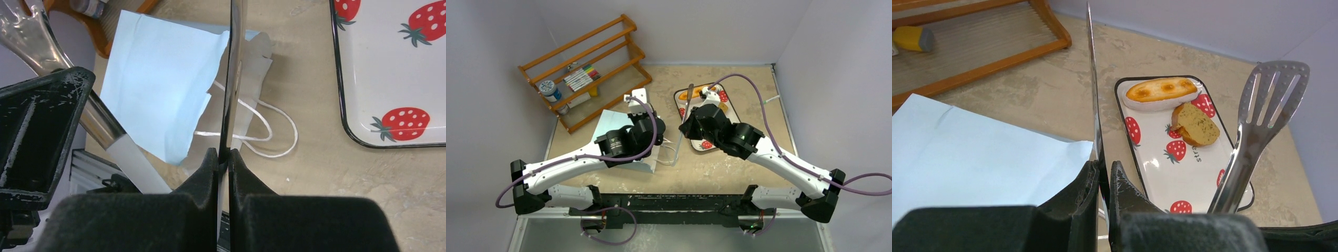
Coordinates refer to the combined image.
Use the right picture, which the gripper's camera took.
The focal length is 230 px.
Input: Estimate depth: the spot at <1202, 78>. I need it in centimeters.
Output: 65.1 centimeters
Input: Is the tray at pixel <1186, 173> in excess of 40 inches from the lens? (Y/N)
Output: N
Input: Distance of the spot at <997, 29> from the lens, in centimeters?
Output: 51.9 centimeters
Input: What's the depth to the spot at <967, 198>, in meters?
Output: 0.274 meters
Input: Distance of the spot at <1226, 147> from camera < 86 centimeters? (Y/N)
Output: Y
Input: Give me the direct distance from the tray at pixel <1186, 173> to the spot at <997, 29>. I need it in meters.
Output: 0.540 meters
